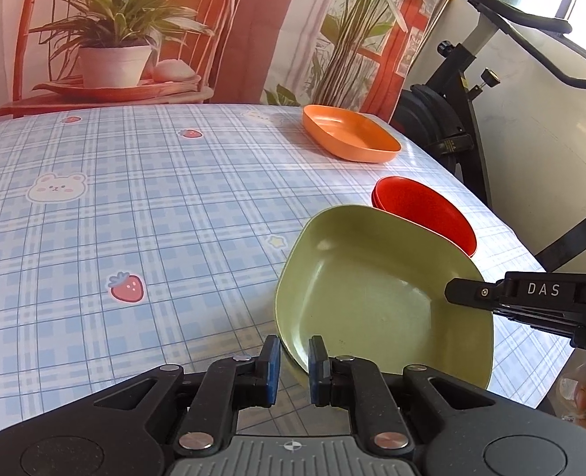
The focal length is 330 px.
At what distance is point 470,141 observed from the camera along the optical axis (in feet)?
2.54

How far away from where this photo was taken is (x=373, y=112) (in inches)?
33.19

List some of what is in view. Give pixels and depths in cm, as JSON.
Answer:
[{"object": "green plate", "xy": [378, 288], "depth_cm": 20.4}, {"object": "plant", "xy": [114, 41], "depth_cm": 45.0}, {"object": "exercise bike", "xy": [468, 112], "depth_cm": 76.5}, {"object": "blue checked cloth", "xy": [123, 213], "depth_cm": 26.5}]

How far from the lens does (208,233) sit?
0.28m

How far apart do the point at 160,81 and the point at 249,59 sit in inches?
7.55

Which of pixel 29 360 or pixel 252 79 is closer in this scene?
pixel 29 360

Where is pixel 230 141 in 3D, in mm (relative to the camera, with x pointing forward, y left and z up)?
(409, 81, 126)

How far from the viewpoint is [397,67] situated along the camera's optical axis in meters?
0.76

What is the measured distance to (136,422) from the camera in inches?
2.32

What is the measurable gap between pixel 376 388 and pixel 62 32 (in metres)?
0.67

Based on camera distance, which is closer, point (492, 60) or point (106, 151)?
point (106, 151)

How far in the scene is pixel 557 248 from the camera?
590 millimetres

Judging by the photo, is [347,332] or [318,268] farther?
[318,268]

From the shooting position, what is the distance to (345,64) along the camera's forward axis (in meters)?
0.72

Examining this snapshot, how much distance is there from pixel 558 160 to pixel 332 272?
1009mm

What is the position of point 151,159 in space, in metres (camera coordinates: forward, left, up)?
(0.336, 0.157, 0.090)

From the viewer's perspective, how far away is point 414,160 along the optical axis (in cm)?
54.7

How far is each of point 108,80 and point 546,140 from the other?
46.54 inches
